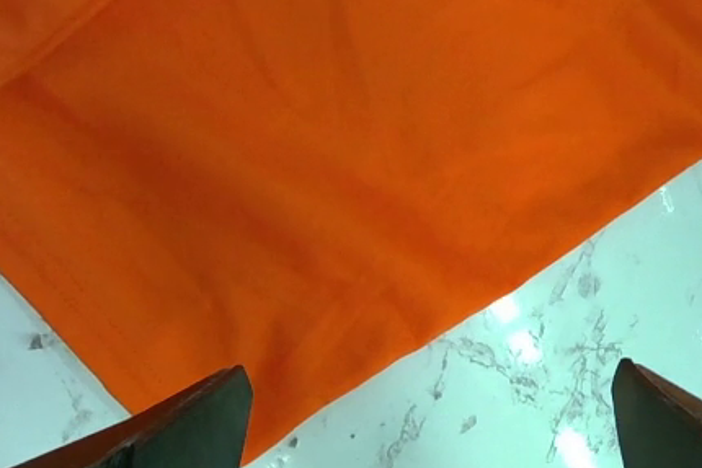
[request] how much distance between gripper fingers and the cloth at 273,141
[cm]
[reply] The fingertips are 15.0 cm from the cloth at 273,141.
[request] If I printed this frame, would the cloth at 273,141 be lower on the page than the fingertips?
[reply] No.
